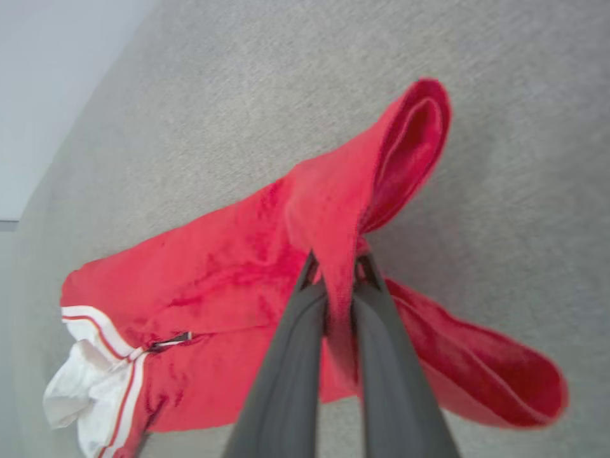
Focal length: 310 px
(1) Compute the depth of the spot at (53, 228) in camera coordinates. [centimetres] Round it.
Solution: Around 43 cm
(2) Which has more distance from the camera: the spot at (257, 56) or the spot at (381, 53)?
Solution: The spot at (257, 56)
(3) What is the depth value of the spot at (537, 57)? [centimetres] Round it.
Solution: Around 13 cm
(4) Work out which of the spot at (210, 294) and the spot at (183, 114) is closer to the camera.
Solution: The spot at (210, 294)
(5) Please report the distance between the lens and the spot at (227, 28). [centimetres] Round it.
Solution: Around 24 cm
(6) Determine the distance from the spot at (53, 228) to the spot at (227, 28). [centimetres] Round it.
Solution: Around 36 cm
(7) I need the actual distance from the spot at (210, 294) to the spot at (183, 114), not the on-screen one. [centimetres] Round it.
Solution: Around 15 cm
